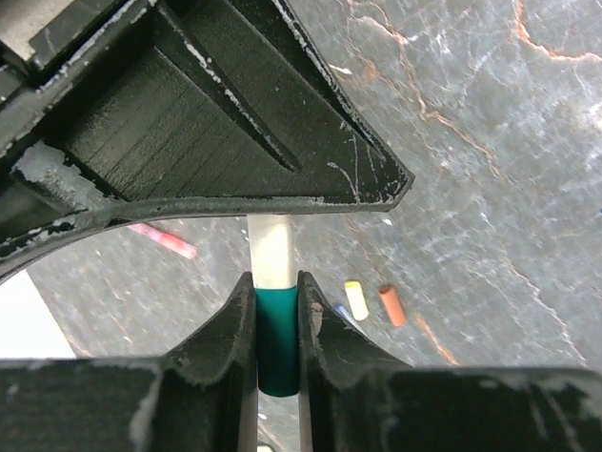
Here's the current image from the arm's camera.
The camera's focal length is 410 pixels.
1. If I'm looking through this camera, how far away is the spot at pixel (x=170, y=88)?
9.3 cm
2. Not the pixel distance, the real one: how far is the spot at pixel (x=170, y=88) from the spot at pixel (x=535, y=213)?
24.7 cm
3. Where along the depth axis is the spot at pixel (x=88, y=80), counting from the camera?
8.0 cm
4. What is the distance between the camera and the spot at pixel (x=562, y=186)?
25.1 cm
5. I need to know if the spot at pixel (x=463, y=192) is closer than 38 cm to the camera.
yes
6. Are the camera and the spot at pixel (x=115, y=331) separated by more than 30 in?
no
